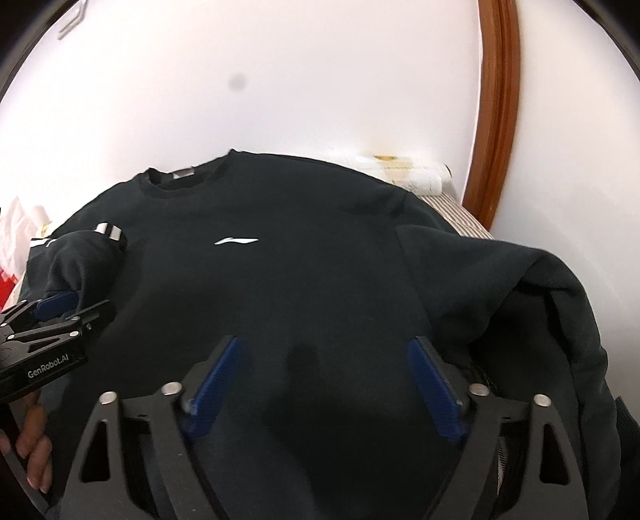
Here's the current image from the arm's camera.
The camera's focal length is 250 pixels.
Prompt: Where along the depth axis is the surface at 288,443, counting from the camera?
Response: Around 11.0cm.

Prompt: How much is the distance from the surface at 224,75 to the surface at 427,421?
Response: Around 46.7cm.

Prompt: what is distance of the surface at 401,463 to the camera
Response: Around 9.8cm.

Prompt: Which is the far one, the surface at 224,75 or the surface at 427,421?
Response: The surface at 224,75.

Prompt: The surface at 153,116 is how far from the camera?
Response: Around 27.4cm.

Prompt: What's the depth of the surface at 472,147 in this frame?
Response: Around 36.6cm.

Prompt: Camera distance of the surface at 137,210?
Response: Around 26.8cm.

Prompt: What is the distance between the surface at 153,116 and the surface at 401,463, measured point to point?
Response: Around 51.5cm.

